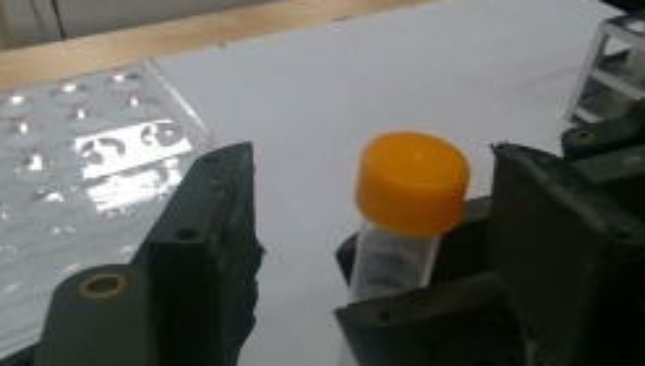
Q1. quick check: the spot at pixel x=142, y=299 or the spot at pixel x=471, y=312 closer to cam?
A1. spot at pixel x=142, y=299

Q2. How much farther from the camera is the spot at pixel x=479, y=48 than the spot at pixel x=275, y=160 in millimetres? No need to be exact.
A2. 143

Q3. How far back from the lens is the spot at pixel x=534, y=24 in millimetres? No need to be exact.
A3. 530

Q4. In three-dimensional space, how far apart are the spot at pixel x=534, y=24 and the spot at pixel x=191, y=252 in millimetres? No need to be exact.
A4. 528

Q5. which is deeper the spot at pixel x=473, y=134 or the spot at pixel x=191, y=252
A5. spot at pixel x=473, y=134

